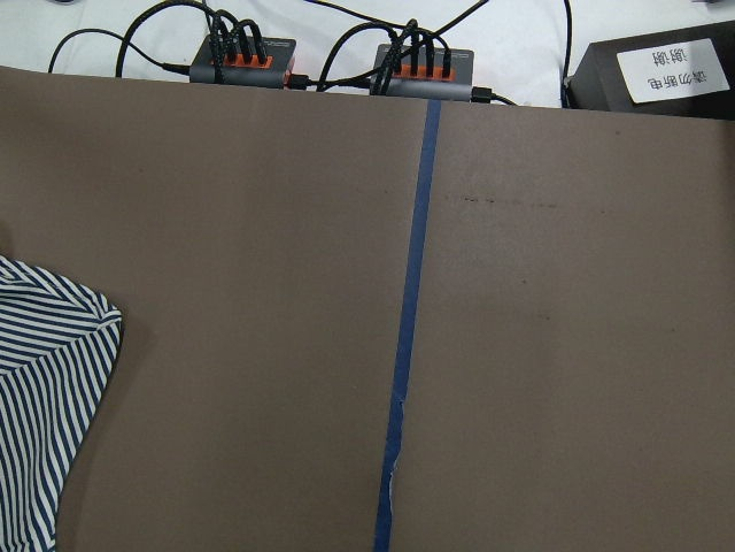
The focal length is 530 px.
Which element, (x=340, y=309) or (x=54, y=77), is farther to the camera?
(x=54, y=77)

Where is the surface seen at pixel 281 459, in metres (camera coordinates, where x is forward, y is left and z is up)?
(0.346, 0.057, -0.120)

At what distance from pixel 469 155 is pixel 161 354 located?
262 mm

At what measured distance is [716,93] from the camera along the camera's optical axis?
43.1 cm

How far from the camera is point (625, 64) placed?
0.441 metres

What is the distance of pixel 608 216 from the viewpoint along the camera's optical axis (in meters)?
0.374

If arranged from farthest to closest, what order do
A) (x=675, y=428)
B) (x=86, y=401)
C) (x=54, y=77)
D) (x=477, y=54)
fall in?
(x=477, y=54) → (x=54, y=77) → (x=86, y=401) → (x=675, y=428)

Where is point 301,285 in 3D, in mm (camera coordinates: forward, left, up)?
(375, 48, -8)

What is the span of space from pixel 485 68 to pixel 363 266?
27.5 centimetres

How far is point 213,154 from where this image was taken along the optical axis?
405 mm

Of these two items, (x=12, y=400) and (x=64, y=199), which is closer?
(x=12, y=400)

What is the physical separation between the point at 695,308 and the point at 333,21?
0.430 m

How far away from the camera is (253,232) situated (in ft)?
1.271

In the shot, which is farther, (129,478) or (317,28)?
(317,28)

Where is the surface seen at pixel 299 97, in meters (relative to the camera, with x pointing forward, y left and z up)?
(0.413, 0.054, 0.138)

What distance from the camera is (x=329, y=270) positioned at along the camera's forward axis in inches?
14.82

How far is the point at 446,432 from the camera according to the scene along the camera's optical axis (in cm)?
34.4

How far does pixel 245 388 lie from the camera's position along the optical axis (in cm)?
35.9

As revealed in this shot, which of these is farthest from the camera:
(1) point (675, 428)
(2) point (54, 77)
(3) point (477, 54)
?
(3) point (477, 54)

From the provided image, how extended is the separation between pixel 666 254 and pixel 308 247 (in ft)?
0.816

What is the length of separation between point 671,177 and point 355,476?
302mm

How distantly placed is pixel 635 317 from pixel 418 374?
0.150 meters

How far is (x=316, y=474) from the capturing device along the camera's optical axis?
13.47 inches
